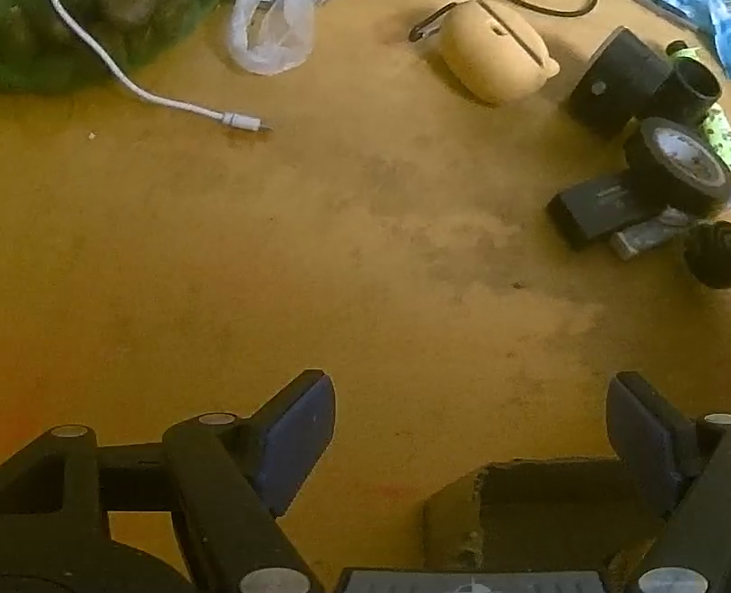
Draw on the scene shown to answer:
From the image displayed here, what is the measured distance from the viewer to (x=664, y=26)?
471 millimetres

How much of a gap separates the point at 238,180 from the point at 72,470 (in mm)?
243

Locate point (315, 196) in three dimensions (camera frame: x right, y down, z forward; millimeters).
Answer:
(-24, -48, 323)

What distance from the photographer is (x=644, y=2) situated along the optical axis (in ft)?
1.552

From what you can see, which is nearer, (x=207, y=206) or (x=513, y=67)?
(x=207, y=206)

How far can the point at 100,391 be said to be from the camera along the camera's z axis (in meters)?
0.259

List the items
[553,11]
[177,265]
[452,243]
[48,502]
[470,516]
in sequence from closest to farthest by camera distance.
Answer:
[48,502], [470,516], [177,265], [452,243], [553,11]

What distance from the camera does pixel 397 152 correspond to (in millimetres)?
346

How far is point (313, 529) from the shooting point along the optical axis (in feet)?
0.836

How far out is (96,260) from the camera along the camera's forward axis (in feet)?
0.924

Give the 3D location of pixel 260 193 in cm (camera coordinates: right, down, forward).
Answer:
(-5.1, -4.8, 31.6)

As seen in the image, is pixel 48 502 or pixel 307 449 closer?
pixel 48 502

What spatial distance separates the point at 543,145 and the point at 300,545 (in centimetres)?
25.7

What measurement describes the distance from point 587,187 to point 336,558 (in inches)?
8.99

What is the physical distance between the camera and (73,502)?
0.079 meters

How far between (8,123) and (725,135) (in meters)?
0.438

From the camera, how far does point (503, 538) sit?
205 mm

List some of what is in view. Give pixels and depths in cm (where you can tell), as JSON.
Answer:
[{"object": "tape roll", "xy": [678, 167], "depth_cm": 34.6}, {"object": "white cable", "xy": [115, 62]}, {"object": "table", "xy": [115, 263], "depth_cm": 28.3}]
